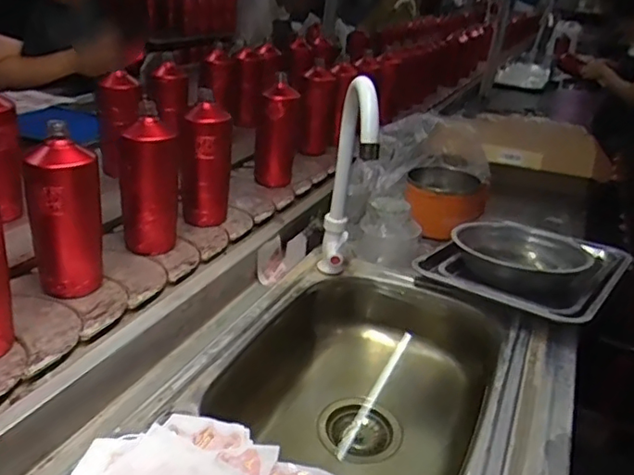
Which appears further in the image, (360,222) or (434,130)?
(434,130)

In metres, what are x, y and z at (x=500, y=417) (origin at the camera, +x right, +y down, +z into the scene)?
(0.207, 0.201, 0.639)

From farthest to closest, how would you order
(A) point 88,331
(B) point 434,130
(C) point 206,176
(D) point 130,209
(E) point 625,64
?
(E) point 625,64
(B) point 434,130
(C) point 206,176
(D) point 130,209
(A) point 88,331

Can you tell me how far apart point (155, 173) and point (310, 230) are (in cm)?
30.9

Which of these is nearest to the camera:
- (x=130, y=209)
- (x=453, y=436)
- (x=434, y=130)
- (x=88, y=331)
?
(x=88, y=331)

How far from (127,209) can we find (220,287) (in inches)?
7.10

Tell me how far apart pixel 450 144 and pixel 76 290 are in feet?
2.44

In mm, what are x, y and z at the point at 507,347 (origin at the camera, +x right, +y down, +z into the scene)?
(250, 144, 746)

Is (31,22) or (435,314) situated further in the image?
(31,22)

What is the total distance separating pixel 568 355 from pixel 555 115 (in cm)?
158.5

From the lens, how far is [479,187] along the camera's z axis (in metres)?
1.08

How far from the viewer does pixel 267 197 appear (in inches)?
43.77

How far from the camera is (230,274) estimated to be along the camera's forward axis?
0.86 meters

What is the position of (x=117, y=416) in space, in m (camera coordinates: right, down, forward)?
(-0.223, 0.199, 0.634)

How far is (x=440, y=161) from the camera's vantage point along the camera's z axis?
3.701 ft

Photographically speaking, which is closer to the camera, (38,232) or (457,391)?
(38,232)

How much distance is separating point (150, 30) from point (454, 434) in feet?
7.17

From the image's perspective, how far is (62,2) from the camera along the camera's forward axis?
163.0 cm

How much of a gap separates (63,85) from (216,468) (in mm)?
1649

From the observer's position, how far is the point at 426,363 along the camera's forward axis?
0.81 metres

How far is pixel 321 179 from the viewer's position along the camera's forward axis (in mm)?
1180

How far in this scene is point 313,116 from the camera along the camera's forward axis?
50.87 inches

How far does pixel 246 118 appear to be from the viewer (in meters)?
1.52
